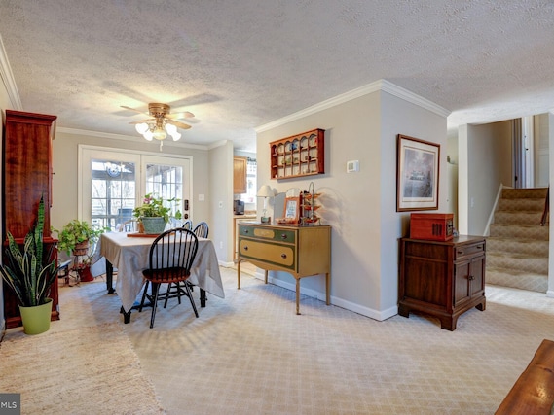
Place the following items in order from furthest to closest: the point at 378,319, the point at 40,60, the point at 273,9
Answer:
1. the point at 378,319
2. the point at 40,60
3. the point at 273,9

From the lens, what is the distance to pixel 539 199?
216 inches

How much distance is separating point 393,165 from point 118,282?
2.92 metres

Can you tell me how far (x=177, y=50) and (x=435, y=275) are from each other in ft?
9.80

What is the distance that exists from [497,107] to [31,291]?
5286 millimetres

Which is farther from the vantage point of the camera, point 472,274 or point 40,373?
point 472,274

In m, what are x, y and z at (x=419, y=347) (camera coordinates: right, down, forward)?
(1.12, 1.11, 2.46)

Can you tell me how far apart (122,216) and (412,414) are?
4811 millimetres

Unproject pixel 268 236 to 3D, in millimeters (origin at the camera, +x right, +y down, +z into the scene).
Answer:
(-106, 338, 3522)

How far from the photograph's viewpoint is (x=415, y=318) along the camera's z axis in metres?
3.10

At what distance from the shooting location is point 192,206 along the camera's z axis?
18.9ft

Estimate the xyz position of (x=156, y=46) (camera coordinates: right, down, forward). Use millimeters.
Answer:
(-902, -1204, 2232)

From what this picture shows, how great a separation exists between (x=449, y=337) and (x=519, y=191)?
449cm

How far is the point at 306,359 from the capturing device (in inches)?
87.9

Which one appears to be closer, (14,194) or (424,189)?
(14,194)

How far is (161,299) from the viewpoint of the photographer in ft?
10.9

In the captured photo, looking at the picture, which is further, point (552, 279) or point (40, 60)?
point (552, 279)

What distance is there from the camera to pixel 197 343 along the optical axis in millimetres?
2436

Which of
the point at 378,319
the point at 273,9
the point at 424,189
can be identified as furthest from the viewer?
the point at 424,189

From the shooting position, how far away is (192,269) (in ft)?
10.6

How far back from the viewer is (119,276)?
2.79 meters

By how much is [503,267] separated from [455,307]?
243cm

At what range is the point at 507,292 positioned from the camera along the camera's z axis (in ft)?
13.4
